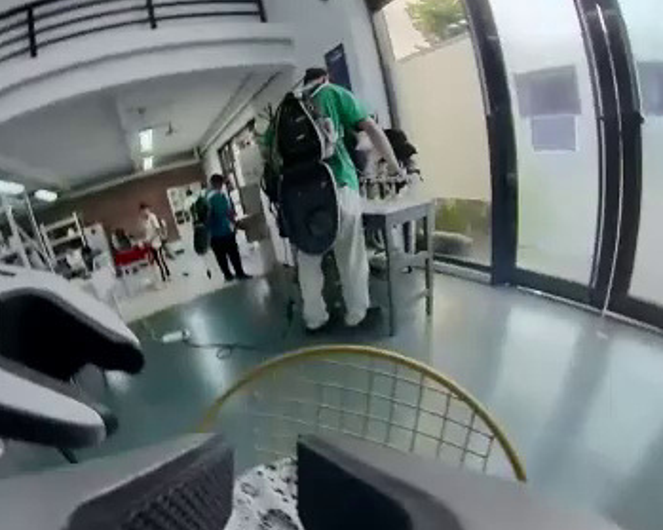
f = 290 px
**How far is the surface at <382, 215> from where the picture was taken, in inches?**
57.4 in.

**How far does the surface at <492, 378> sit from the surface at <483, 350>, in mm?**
218 mm.

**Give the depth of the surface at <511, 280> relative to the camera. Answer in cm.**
205.0 cm.

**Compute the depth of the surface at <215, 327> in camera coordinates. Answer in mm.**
2109 mm.

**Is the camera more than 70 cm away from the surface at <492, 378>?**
Yes.

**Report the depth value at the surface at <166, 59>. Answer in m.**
2.121 m.

